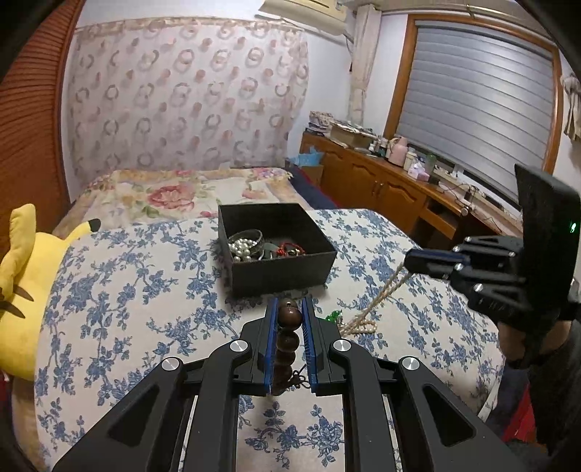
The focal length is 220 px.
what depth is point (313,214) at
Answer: 460 millimetres
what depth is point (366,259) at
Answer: 370 millimetres
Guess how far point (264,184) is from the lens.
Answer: 1286 millimetres
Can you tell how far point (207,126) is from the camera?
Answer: 1721 millimetres
